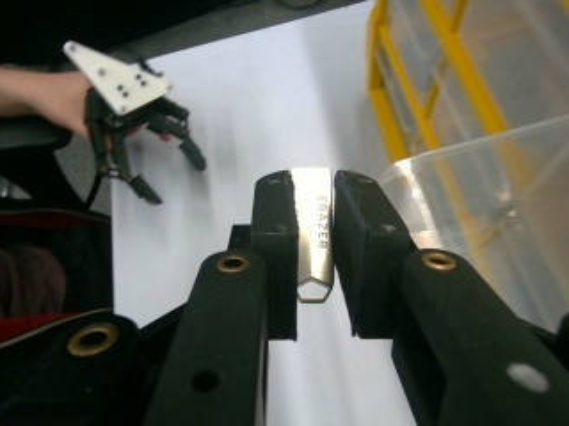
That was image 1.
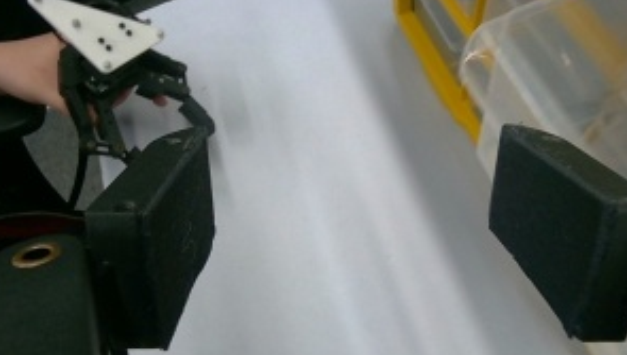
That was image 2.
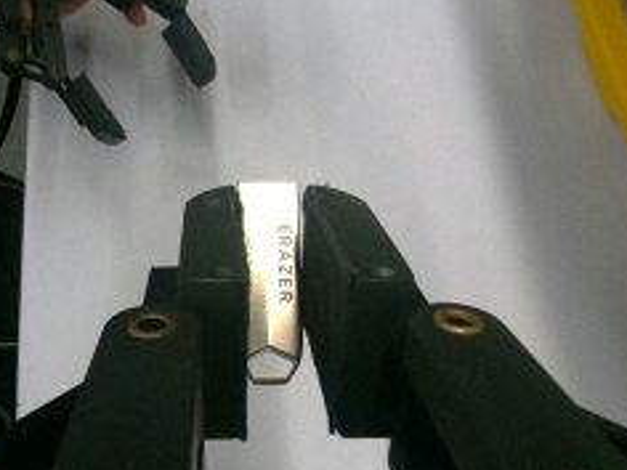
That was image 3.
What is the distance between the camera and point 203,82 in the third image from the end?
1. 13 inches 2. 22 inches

2

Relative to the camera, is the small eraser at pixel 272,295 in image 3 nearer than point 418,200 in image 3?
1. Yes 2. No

1

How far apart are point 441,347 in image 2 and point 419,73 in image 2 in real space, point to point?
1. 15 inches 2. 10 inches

2

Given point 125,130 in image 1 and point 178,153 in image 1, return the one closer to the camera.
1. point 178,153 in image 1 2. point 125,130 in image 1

2

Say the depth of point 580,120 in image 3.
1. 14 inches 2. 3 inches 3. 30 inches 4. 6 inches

1

